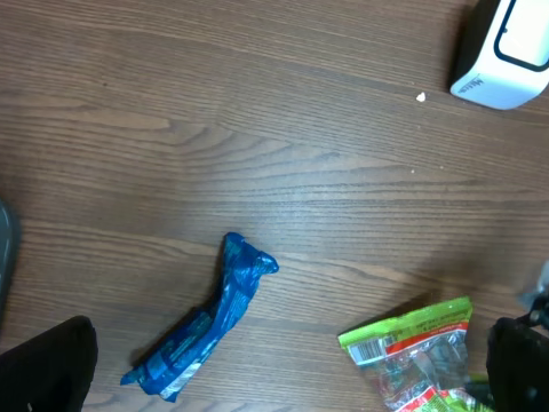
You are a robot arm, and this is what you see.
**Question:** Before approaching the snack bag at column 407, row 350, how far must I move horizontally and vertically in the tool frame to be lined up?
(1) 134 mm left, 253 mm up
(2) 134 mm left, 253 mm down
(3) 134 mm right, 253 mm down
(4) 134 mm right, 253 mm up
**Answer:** (3) 134 mm right, 253 mm down

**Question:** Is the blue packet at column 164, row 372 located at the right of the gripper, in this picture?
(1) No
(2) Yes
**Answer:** (1) No

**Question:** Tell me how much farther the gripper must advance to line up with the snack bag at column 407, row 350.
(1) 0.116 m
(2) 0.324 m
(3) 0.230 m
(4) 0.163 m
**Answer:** (3) 0.230 m

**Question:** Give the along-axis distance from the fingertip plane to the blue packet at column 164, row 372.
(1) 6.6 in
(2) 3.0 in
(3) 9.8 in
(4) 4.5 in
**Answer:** (1) 6.6 in

